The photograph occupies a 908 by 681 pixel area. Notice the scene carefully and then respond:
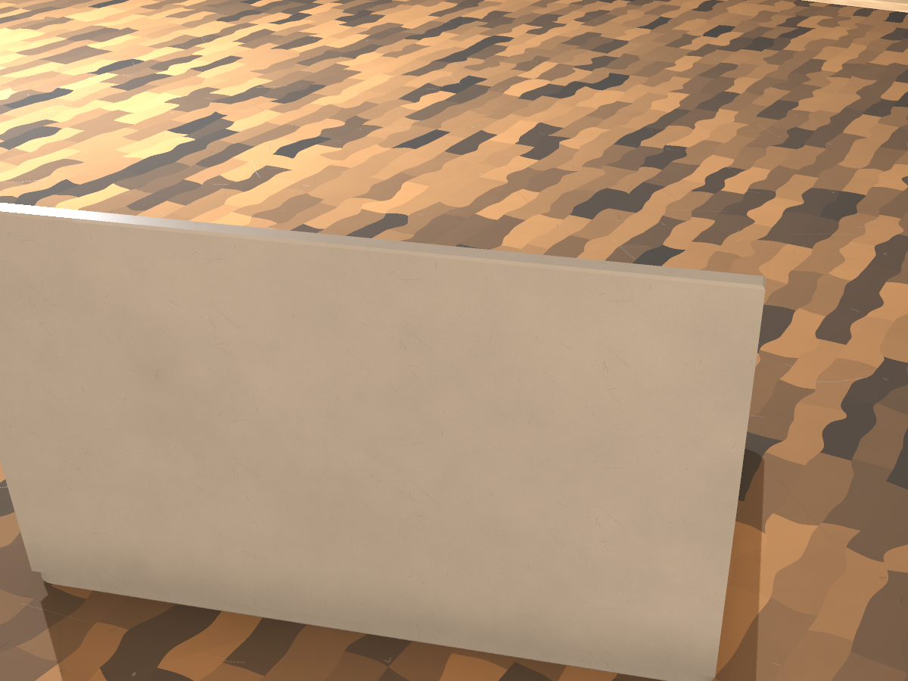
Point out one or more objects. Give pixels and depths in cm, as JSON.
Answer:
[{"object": "laptop", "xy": [380, 433], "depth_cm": 51.1}]

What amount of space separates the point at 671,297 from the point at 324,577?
20.9 centimetres

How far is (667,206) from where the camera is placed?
106.3 centimetres

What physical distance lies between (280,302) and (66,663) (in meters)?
0.197

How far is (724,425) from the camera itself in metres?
0.471

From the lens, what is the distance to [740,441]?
47.4 cm

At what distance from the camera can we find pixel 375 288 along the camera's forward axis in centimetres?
47.2

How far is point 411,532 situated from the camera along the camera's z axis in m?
0.537

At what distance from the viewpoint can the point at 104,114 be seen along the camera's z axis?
1.274 meters

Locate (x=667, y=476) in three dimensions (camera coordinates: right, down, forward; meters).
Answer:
(0.079, 0.050, 0.490)

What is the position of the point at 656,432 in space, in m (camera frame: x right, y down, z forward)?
(0.073, 0.033, 0.480)

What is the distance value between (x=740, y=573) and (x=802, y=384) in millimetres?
204

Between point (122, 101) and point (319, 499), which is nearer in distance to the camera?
point (319, 499)

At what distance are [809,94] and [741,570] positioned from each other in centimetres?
84.9

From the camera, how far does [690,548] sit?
508 millimetres

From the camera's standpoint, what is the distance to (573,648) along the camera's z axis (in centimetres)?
55.4

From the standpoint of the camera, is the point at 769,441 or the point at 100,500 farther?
the point at 769,441

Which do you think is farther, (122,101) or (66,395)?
(122,101)
